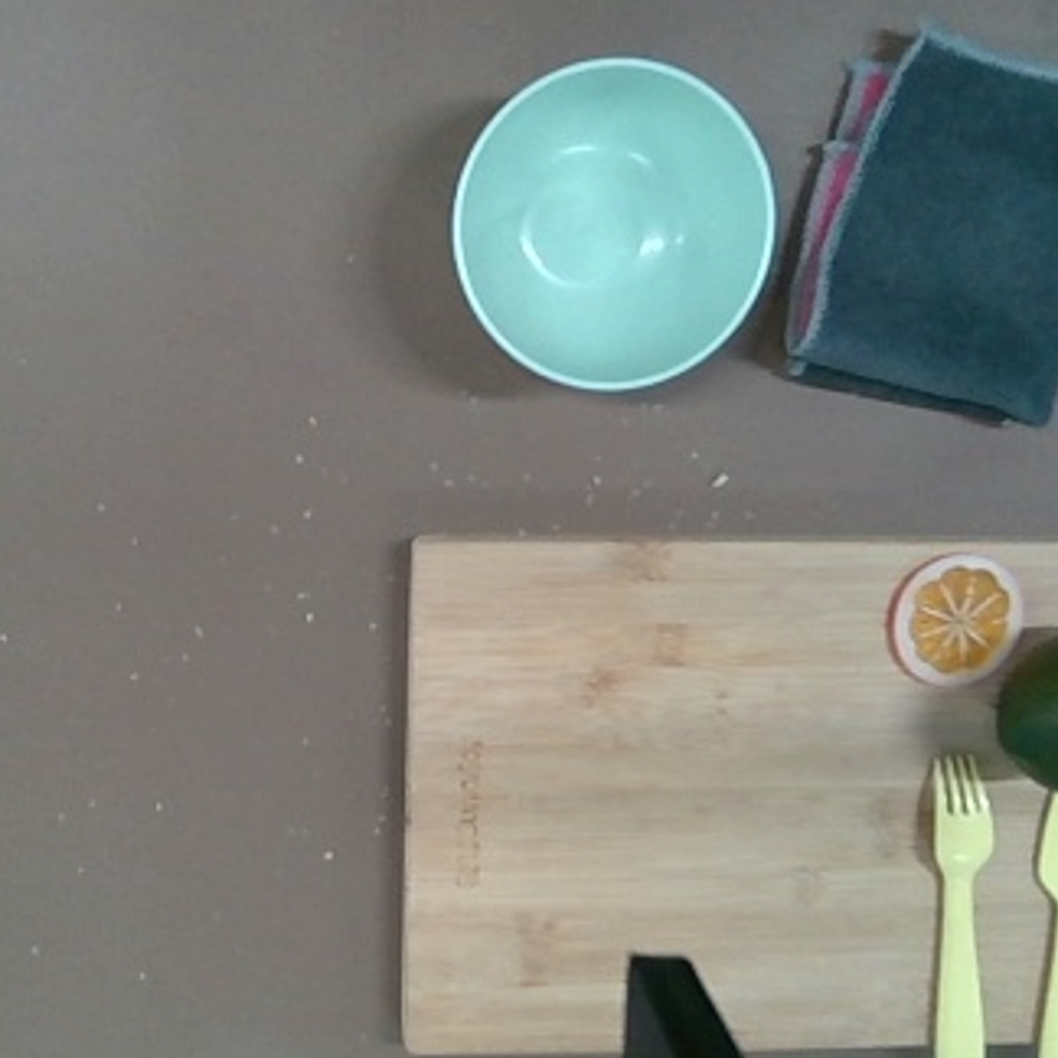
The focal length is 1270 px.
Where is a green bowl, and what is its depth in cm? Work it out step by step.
Location: (618, 191)
Endpoints: (613, 60), (613, 390)
Apparent size = 390 − 60 = 330 px
Actual size ≈ 12.1 cm
Depth = focal length × actual size ÷ apparent size = 1270 × 12.1 ÷ 330 = 46.6 cm
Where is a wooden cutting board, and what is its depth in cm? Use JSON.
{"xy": [671, 739], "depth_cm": 54.1}
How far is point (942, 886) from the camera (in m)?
0.560
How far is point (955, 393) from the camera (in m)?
0.511
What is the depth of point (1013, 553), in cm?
53.4
